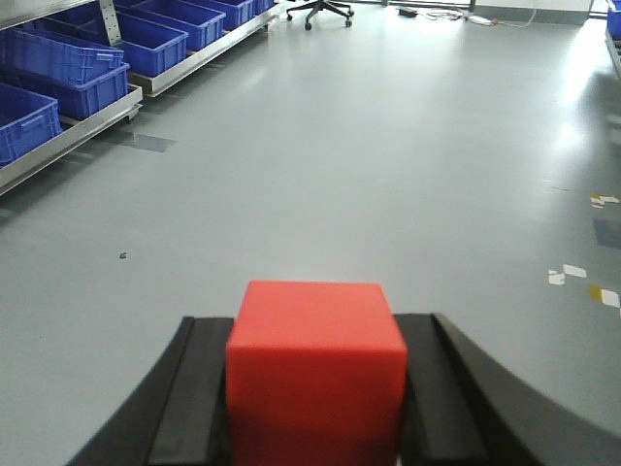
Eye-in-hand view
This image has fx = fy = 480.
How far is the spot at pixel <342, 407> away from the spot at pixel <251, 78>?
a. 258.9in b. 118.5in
b. 118.5in
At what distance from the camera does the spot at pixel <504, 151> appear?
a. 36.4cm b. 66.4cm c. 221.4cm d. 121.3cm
c. 221.4cm
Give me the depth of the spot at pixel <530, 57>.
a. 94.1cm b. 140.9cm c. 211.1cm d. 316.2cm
d. 316.2cm
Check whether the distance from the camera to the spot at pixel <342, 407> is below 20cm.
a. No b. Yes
b. Yes
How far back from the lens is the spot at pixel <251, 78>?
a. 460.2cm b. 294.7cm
b. 294.7cm
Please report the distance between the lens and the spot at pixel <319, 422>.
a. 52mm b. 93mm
b. 93mm
